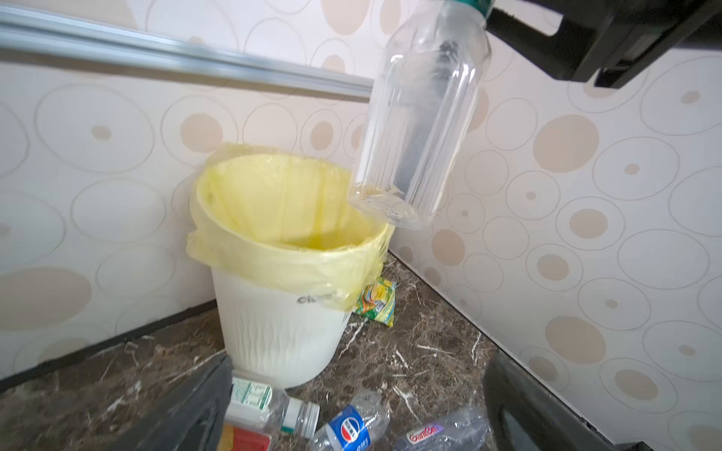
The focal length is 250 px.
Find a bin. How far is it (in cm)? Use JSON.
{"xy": [273, 332], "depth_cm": 33.1}
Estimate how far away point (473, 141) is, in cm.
63.8
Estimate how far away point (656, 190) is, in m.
0.43
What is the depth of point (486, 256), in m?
0.67
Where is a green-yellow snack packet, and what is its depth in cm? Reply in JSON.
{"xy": [375, 301], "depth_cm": 59.6}
